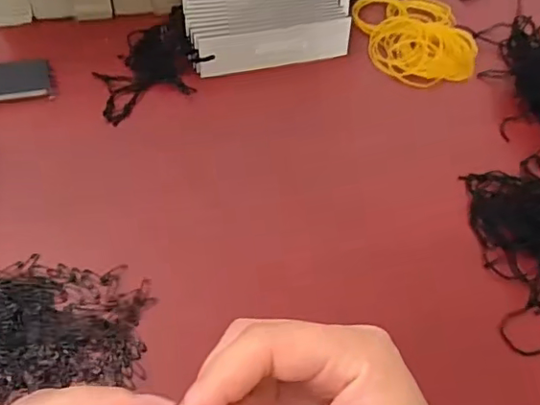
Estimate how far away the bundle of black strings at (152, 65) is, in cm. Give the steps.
Edge pixels: (105, 120), (211, 56)
Real size ≈ 9.9 cm
Apparent size = sqrt((211 - 105)^2 + (120 - 56)^2) = 124 px
Focal length ≈ 550 px
Distance from the camera = focal length * real size / apparent size = 550 * 9.9 / 124 = 43.9 cm
